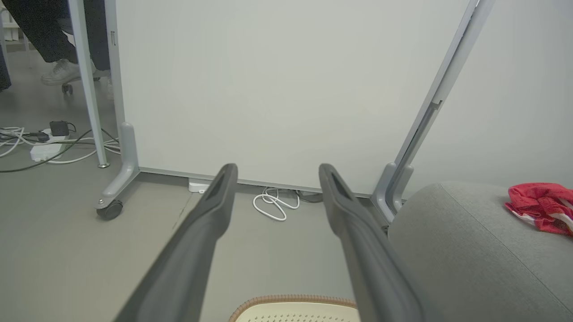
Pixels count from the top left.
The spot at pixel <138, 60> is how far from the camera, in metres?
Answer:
About 0.614 metres.
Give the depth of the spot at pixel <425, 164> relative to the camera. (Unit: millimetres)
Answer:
Estimated at 857 millimetres.
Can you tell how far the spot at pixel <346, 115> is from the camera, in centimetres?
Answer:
Maybe 73.9 centimetres.
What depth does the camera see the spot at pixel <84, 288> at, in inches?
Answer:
Somewhere near 18.6 inches.
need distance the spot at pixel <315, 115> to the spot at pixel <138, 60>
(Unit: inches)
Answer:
Straight line: 21.7 inches.
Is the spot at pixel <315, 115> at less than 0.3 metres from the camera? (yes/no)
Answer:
no
